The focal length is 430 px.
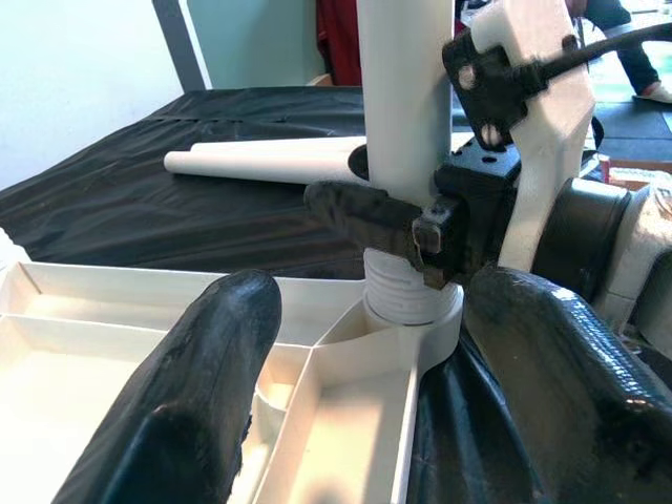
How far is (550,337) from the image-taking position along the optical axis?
0.227 feet

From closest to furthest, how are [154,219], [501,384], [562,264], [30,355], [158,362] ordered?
[158,362]
[501,384]
[562,264]
[30,355]
[154,219]

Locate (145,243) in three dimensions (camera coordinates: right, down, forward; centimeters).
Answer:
(-16.2, -0.7, 35.0)

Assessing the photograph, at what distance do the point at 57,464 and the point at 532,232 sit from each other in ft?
0.724

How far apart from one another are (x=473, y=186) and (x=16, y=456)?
234 mm

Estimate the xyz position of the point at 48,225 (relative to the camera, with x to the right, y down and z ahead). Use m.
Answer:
(-0.289, -0.026, 0.416)

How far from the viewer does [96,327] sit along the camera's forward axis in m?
0.237

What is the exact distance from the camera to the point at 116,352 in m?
0.237

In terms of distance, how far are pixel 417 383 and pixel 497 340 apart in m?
0.119

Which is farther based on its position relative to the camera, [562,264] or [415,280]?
[415,280]

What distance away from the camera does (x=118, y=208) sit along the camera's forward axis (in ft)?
1.370

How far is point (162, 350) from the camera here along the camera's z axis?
6.6cm

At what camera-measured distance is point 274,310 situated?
0.315ft

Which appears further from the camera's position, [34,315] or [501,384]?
[34,315]

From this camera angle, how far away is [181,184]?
17.47 inches

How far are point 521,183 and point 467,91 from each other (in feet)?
0.114

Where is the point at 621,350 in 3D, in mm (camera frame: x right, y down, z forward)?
(41, 14, 63)

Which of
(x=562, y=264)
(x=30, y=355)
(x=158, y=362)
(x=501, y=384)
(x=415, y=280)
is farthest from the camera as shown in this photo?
(x=30, y=355)

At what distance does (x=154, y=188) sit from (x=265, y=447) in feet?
1.135

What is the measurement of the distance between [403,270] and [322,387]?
7.1cm

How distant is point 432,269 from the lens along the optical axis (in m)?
0.165

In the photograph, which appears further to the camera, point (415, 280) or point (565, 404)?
point (415, 280)

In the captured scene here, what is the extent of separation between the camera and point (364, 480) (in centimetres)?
16.7
